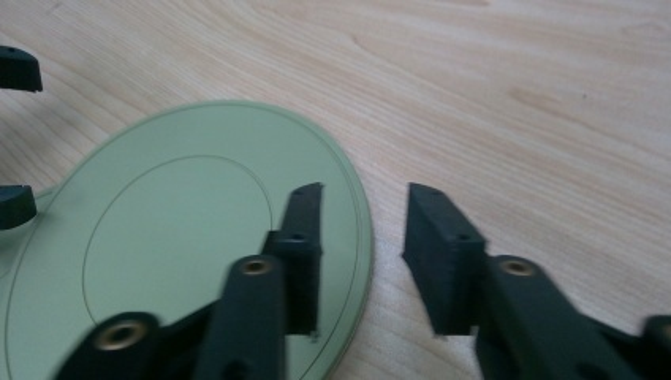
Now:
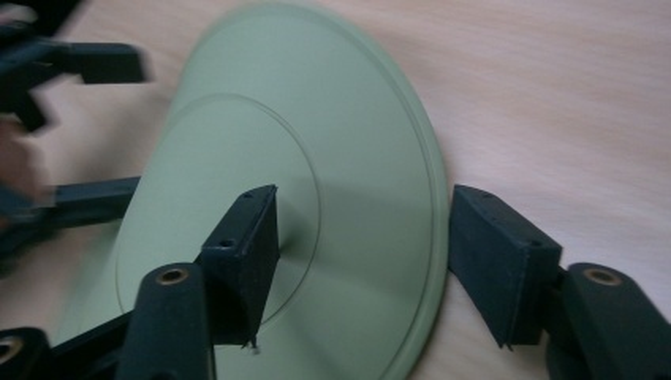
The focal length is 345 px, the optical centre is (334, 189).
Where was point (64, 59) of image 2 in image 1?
moved
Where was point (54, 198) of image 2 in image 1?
moved
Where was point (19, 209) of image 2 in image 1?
moved
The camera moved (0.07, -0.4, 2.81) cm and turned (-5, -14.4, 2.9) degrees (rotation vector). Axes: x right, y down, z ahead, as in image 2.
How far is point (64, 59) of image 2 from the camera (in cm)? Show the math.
Match in image 1: it moved, so can't triangulate
Depth ≈ 19.1 cm
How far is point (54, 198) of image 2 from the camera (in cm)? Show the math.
Match in image 1: it moved, so can't triangulate
Depth ≈ 15.2 cm
